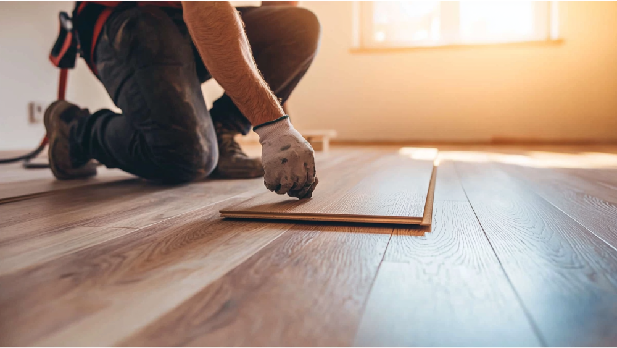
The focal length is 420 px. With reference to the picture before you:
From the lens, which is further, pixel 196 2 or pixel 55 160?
pixel 55 160

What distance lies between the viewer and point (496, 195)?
1022 millimetres

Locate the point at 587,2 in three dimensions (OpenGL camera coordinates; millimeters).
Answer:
(2409, 1475, -3584)

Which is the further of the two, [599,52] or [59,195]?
[599,52]

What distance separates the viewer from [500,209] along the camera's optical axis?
0.85 meters

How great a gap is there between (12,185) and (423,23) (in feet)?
12.1

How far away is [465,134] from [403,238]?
362 cm

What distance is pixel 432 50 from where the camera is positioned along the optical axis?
12.9 feet

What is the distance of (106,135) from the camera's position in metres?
1.28

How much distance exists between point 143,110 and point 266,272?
0.85 m

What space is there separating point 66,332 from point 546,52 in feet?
14.0

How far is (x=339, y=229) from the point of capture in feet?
2.25

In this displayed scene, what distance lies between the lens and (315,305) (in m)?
0.39

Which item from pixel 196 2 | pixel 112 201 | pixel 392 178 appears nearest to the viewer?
pixel 196 2

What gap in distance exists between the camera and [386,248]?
0.57 meters

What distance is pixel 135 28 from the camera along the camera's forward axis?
3.85 ft

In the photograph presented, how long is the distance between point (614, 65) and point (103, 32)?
4082 mm

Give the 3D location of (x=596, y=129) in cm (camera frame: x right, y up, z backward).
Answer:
(258, 40, -372)

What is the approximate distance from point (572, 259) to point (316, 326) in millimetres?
357

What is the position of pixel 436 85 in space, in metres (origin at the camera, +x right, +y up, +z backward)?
(1.22, 0.84, -3.96)

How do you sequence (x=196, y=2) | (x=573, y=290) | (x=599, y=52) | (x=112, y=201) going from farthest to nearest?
(x=599, y=52) > (x=112, y=201) > (x=196, y=2) > (x=573, y=290)

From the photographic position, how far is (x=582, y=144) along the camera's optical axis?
363 cm

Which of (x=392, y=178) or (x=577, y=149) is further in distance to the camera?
(x=577, y=149)
